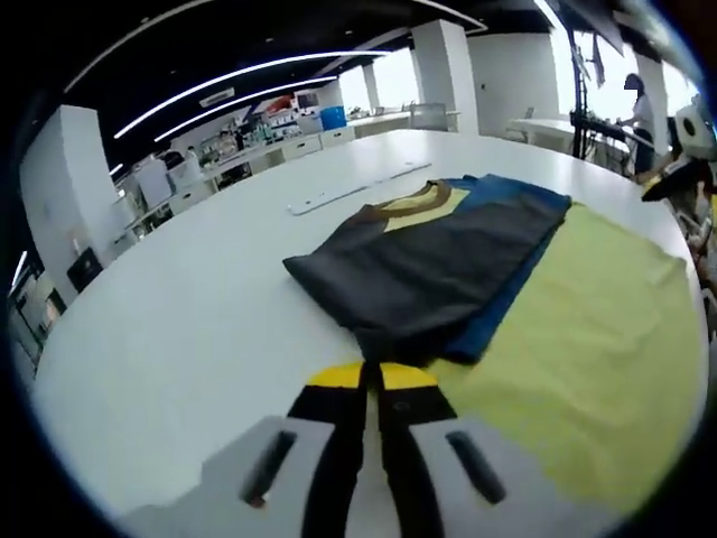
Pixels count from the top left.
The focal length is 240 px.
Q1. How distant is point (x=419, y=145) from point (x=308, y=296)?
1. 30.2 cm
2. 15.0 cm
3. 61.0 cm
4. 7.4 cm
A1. 3

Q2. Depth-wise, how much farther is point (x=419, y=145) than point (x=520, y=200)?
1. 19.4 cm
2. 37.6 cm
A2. 2

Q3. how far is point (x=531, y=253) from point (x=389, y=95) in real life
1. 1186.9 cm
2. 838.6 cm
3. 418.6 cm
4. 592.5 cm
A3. 4

